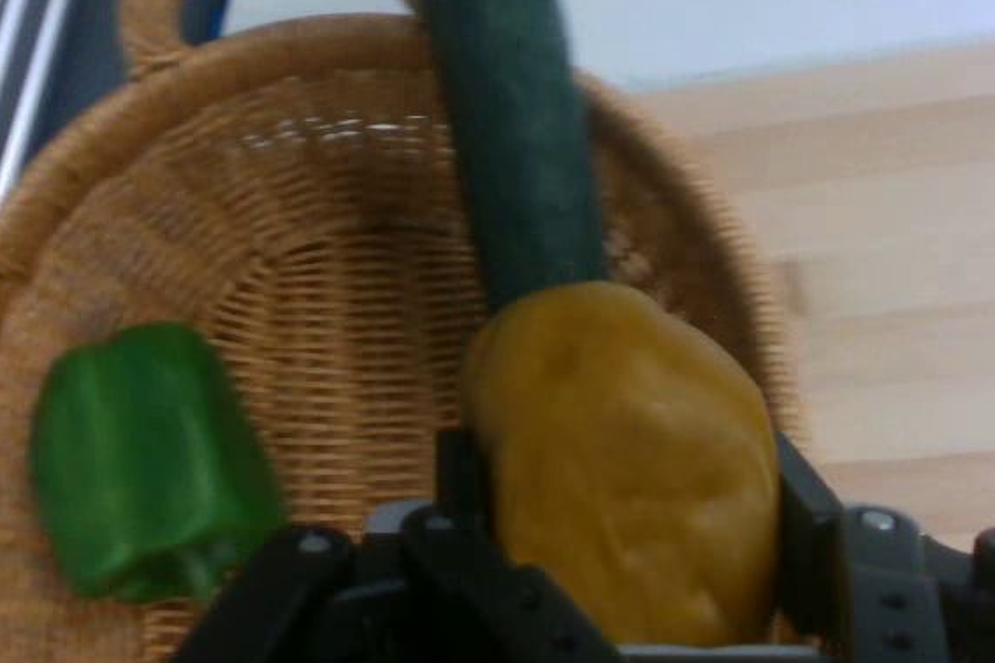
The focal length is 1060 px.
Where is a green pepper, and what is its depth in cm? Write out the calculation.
Pixel: (150, 463)
Opposite edges: (92, 345), (200, 598)
Span in the image = sqrt((200 - 92)^2 + (598 - 345)^2) = 275 px
Physical span: about 8.4 cm
Distance = focal length * physical span / span in the image = 1060 * 8.4 / 275 = 32.4 cm
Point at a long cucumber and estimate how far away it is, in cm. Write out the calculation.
Pixel: (507, 99)
Opposite edges: (444, 92), (571, 64)
Span in the image = sqrt((571 - 444)^2 + (92 - 64)^2) = 130 px
Physical span: about 3.4 cm
Distance = focal length * physical span / span in the image = 1060 * 3.4 / 130 = 27.7 cm
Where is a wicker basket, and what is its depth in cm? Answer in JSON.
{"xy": [310, 273], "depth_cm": 38.0}
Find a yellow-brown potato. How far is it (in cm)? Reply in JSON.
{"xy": [628, 459], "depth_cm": 15.1}
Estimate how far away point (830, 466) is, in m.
0.34
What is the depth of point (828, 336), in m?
0.35
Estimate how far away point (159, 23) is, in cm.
32.6
